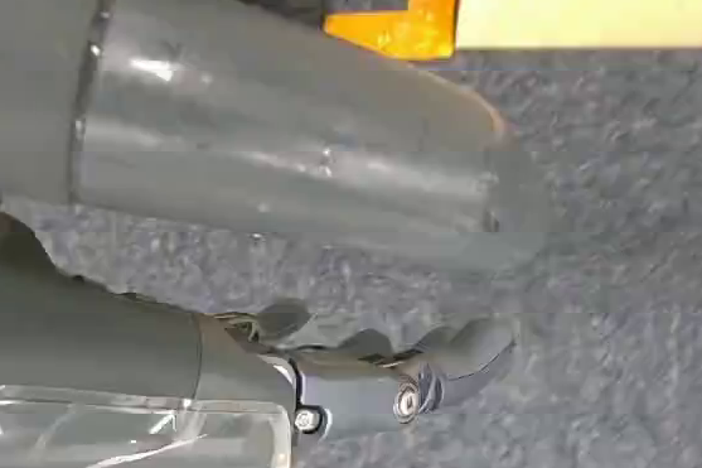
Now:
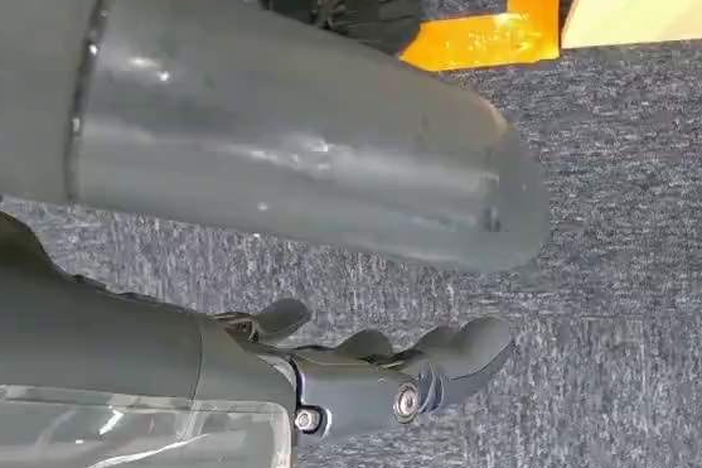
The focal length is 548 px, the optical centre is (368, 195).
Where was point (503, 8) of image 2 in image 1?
[404, 6]
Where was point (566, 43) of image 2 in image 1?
[459, 43]
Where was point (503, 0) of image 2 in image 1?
out of view
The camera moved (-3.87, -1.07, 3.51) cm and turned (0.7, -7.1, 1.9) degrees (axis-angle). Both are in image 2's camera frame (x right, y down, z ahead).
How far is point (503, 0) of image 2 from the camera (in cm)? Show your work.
Match in image 1: out of view, so can't triangulate
Depth ≈ 64.9 cm
